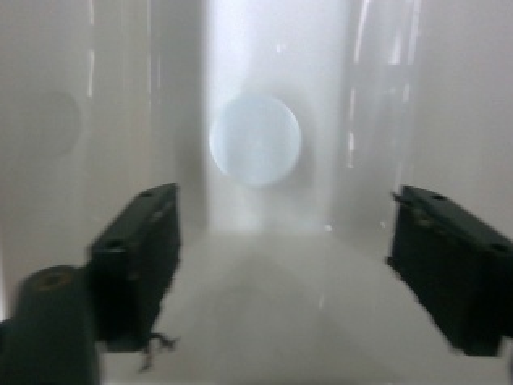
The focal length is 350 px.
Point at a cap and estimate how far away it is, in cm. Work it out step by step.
Location: (254, 141)
Edges: (216, 117), (297, 161)
Span in pixels = √((297 - 216)² + (161 - 117)²) = 92 px
Physical span ≈ 5.5 cm
Depth = focal length · physical span / span in pixels = 350 · 5.5 / 92 = 20.9 cm
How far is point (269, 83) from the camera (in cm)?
20.4
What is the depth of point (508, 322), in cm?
7.5
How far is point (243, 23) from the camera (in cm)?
19.6
